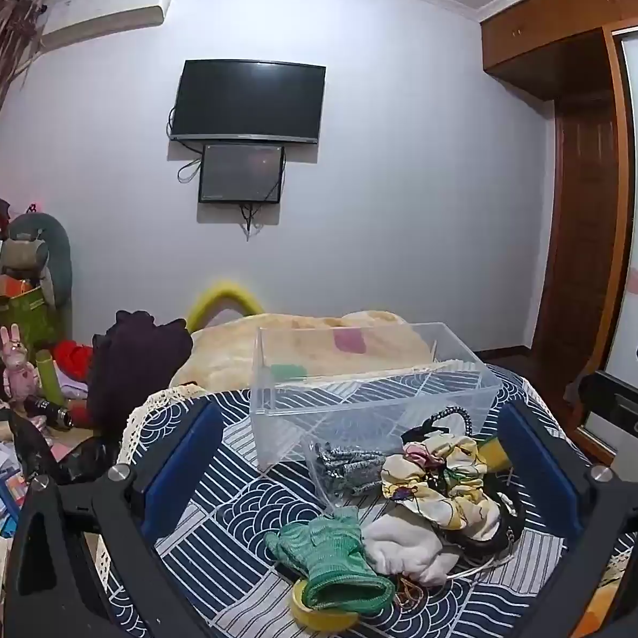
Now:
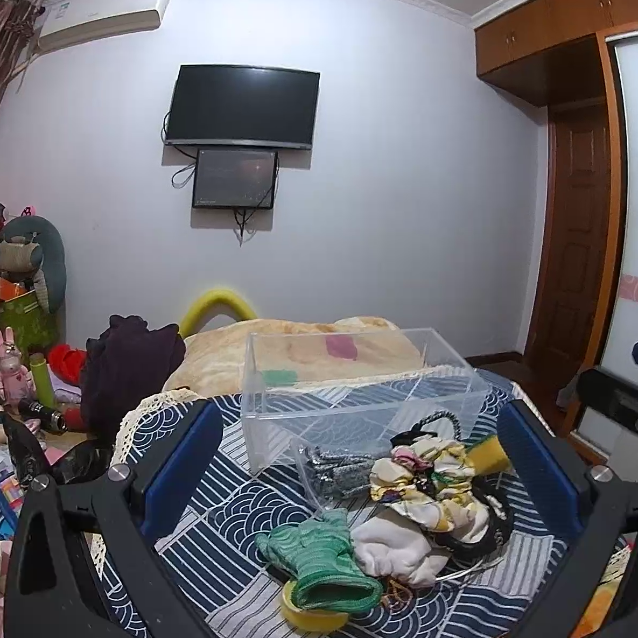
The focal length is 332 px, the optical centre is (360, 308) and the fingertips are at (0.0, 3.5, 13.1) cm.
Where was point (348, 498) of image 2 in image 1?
[358, 495]
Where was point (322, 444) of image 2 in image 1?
[332, 441]
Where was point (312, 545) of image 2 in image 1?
[323, 543]
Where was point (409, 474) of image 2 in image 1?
[421, 471]
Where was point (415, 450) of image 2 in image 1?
[427, 446]
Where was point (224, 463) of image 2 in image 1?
[233, 460]
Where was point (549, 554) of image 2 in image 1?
[560, 552]
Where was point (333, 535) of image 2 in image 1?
[344, 533]
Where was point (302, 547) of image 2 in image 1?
[313, 546]
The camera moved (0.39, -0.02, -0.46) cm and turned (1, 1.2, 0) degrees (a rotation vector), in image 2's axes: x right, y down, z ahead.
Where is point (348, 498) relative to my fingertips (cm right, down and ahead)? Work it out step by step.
Same point in image 1: (358, 495)
Lens distortion: too large to triangulate
Depth by eye: about 26.7 cm
Right of the camera: about -1.1 cm
Down from the camera: about 17.4 cm
Offset = (right, down, depth) - fingertips = (-1.1, 17.4, 26.7) - (0.0, 3.5, 13.1) = (-1.1, 13.9, 13.6) cm
Is that point where the fingertips would close? no
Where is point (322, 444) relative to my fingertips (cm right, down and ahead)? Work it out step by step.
Same point in image 1: (332, 441)
Lens distortion: small
With the camera's turn undone = (332, 441) rotated by (-1, -1.2, 0) degrees = (325, 448)
Shift in y = 448 - 444 = 4 px, too small to triangulate
Depth by eye: about 29.3 cm
Right of the camera: about -3.6 cm
Down from the camera: about 12.9 cm
Offset = (right, down, depth) - fingertips = (-3.6, 12.9, 29.3) - (0.0, 3.5, 13.1) = (-3.6, 9.4, 16.2) cm
Is that point where the fingertips would close? no
